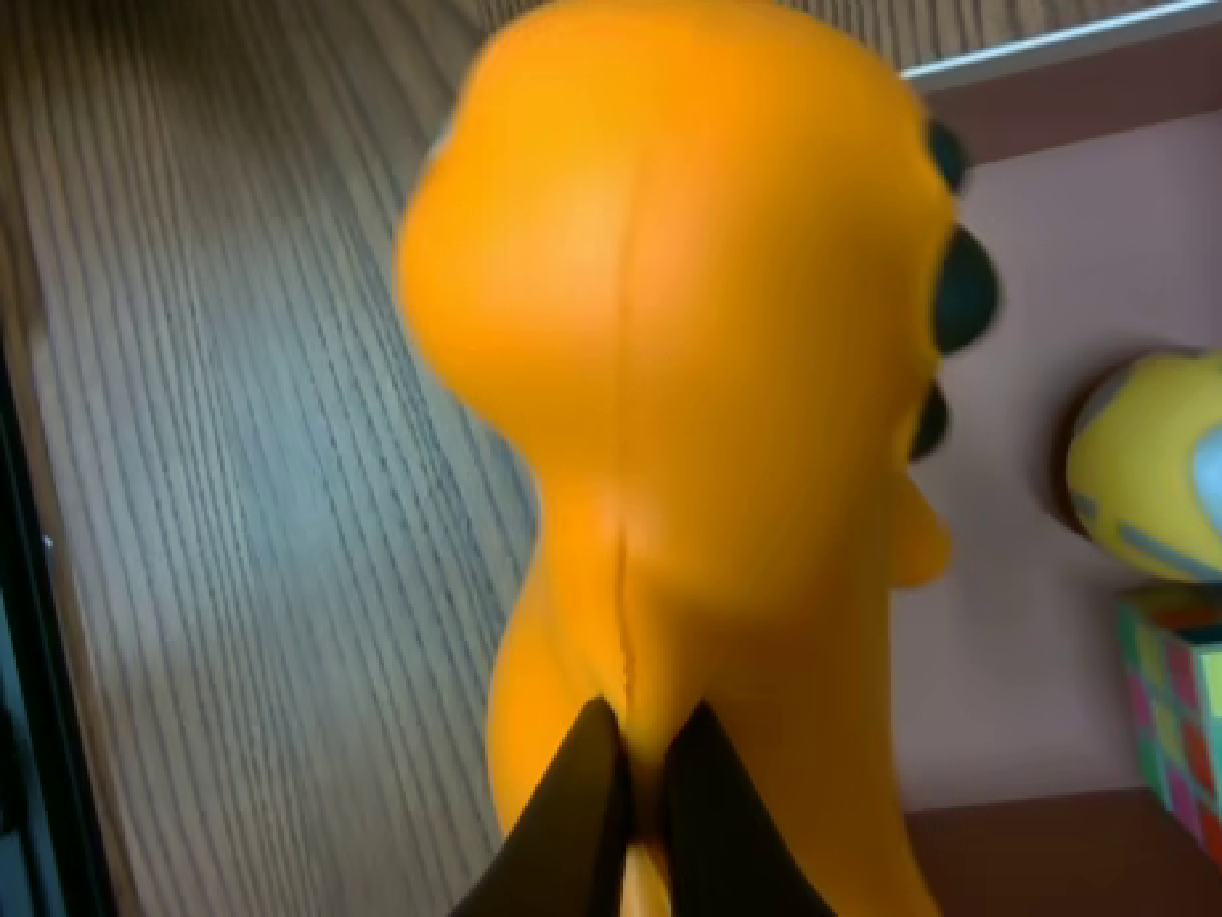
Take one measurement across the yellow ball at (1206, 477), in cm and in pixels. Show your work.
Actual size ≈ 5.3 cm
Edge pixels: (1206, 353), (1206, 581)
Size in pixels = 581 − 353 = 228 px
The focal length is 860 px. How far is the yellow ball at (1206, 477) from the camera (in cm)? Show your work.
Depth = focal length × actual size ÷ size in pixels = 860 × 5.3 ÷ 228 = 20.0 cm
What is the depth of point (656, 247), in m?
0.08
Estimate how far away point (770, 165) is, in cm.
7.9
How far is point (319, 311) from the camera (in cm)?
29.6
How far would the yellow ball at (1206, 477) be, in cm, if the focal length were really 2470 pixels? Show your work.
Depth = focal length × actual size ÷ size in pixels = 2470 × 5.3 ÷ 228 = 57.4 cm
